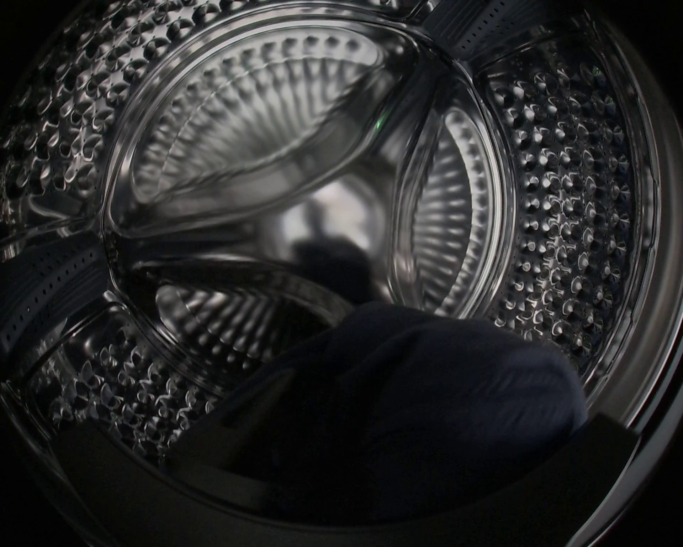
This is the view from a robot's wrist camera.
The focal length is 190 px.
Checking: how far is point (180, 295) from my camera right now in millimetres? No need to be exact.
163 millimetres.
